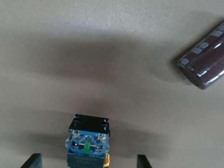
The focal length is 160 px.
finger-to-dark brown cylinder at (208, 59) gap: 0.132m
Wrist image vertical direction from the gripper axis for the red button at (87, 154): Up
